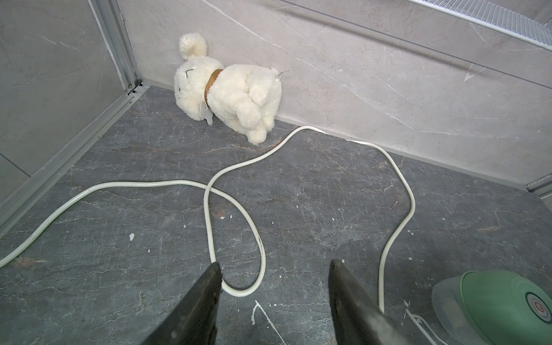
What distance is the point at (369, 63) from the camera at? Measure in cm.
It's roughly 41.1 centimeters from the lens.
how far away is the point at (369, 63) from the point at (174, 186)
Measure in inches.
Estimated: 17.8 inches.
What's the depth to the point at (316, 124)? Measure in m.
Depth: 0.532 meters.
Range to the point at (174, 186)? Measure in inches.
About 13.4 inches from the camera.
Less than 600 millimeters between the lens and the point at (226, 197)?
yes
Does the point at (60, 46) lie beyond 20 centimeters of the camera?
yes
